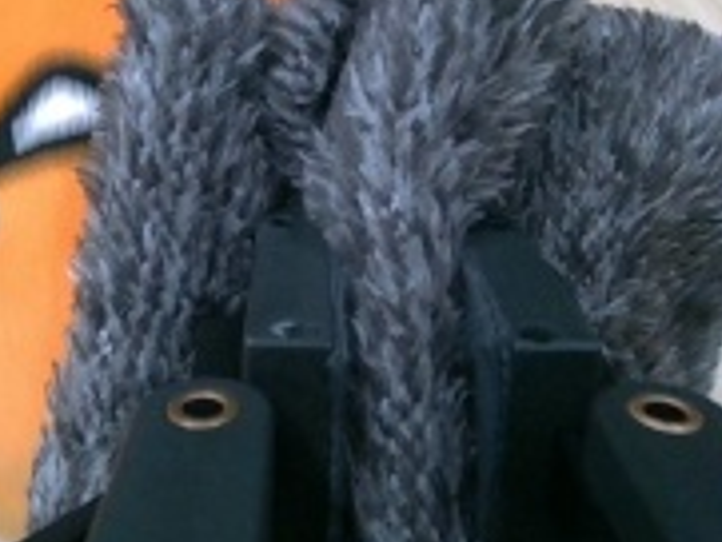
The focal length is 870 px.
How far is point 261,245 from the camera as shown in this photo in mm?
86

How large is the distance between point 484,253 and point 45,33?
7.0 cm

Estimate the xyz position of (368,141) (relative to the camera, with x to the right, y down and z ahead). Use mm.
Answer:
(1, -13, 84)

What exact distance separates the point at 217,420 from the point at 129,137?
1.30 inches

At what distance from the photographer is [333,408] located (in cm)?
7.4

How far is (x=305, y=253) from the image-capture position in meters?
0.08

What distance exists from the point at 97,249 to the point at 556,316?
0.147 feet

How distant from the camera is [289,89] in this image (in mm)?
89

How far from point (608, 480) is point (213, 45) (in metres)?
0.05

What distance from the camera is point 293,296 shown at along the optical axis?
3.06 inches

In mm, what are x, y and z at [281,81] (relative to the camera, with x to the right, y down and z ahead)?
(-8, -20, 89)

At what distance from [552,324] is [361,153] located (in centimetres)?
2.4

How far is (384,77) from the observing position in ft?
0.28

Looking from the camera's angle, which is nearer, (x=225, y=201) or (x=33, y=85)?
(x=225, y=201)

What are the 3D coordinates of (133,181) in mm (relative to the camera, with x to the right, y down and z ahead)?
(-23, -9, 85)

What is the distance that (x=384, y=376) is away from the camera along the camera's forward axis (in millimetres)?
81

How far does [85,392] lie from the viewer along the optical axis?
0.09 m

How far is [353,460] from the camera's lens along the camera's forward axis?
0.267 ft

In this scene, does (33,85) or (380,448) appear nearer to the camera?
(380,448)
